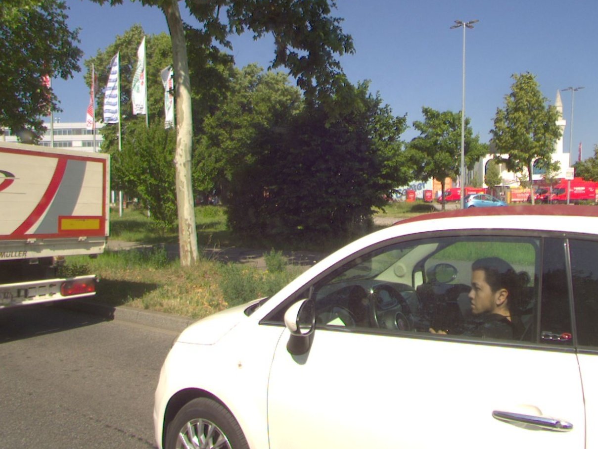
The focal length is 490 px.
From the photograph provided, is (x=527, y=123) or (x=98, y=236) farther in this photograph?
(x=527, y=123)

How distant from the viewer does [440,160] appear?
3376 centimetres

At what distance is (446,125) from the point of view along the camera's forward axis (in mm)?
35334

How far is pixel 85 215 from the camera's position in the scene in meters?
6.57

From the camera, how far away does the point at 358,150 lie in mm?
15984

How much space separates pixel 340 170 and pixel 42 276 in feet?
37.1

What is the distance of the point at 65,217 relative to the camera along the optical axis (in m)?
5.98

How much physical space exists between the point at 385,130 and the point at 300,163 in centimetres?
373

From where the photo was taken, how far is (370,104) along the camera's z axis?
15.7 m

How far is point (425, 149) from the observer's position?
35085 mm

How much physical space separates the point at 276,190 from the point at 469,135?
21292 millimetres

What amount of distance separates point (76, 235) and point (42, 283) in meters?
1.26

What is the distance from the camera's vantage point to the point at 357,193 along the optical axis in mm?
15305

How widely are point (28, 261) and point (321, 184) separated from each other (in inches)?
382

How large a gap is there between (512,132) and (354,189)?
8561 mm

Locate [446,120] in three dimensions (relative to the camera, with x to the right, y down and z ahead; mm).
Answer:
(10951, -7380, 35045)

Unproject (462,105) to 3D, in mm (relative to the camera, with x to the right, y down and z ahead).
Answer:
(11066, -7742, 31958)

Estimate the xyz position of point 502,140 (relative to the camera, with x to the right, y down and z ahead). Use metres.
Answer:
(8.47, -3.34, 19.64)

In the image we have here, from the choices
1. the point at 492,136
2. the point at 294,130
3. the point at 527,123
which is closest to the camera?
the point at 294,130

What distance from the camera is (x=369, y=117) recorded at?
52.3ft

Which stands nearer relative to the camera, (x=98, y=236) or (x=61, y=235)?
(x=61, y=235)

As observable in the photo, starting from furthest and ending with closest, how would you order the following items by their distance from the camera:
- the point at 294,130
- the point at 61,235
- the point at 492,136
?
the point at 492,136, the point at 294,130, the point at 61,235

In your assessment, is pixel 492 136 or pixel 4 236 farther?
pixel 492 136
